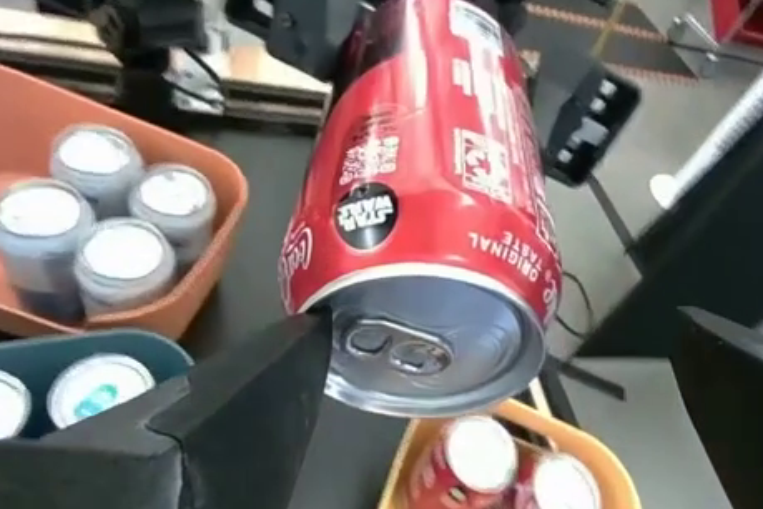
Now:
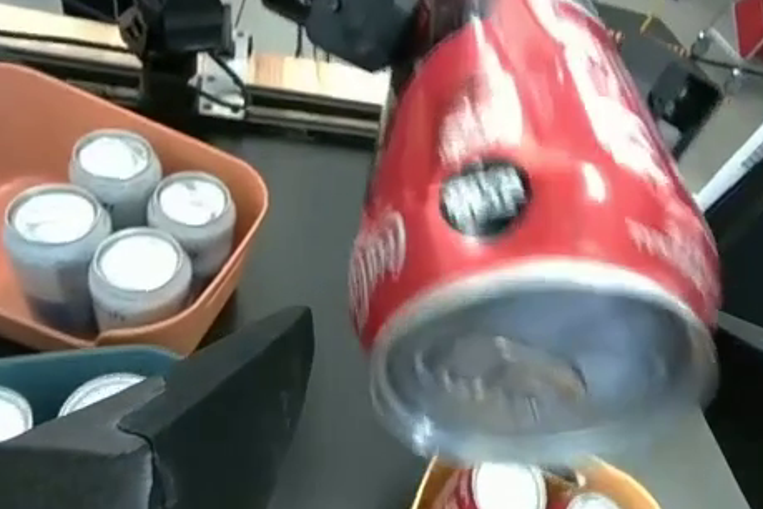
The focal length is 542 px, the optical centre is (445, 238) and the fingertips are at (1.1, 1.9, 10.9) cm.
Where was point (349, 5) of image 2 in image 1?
[300, 24]
